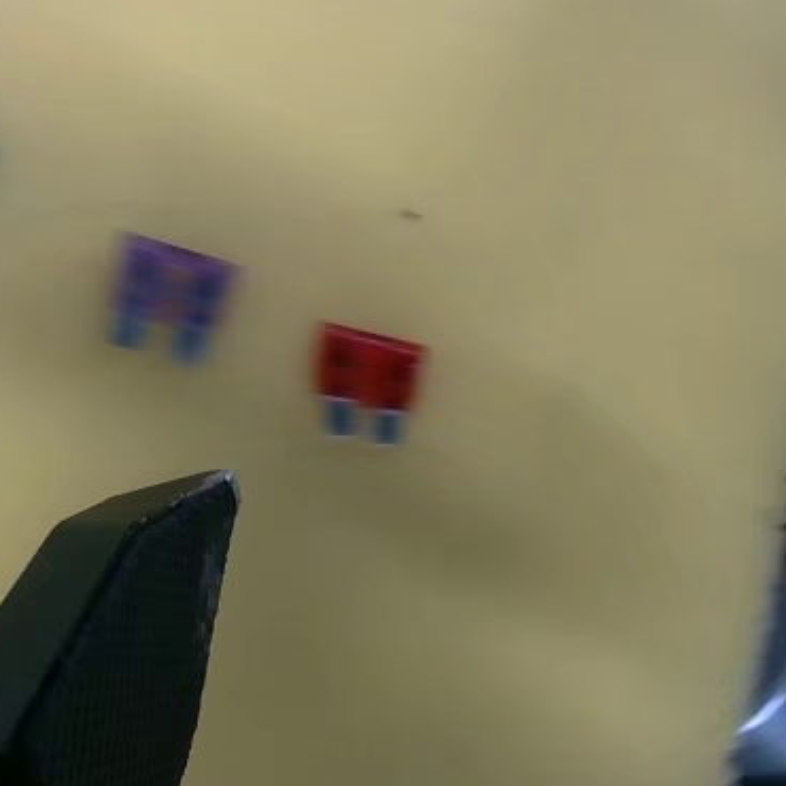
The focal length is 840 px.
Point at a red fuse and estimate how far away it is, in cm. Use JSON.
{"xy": [364, 374], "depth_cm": 14.6}
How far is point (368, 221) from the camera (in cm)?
15.6
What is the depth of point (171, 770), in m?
0.078
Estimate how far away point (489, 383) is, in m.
0.153
